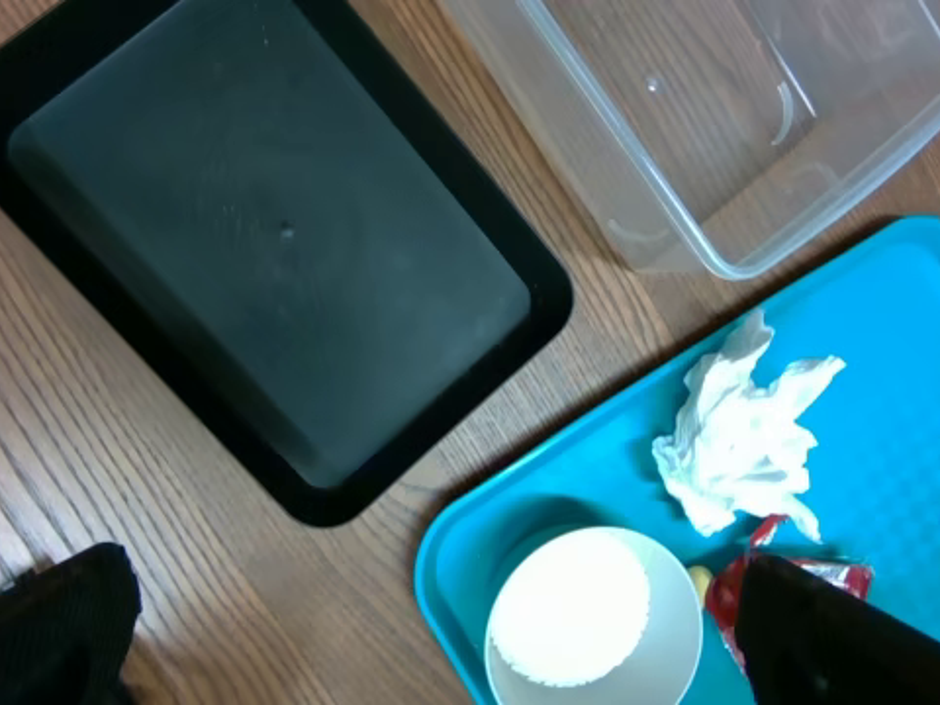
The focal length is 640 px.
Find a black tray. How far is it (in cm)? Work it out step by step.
Location: (208, 145)
Edges: (120, 331), (403, 74)
Span in pixels = √((403 - 120)² + (331 - 74)²) = 382 px
Physical span ≈ 20.5 cm
Distance = focal length · physical span / span in pixels = 640 · 20.5 / 382 = 34.3 cm
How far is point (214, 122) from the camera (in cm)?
33.7
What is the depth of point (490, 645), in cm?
35.4
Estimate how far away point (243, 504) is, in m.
0.345
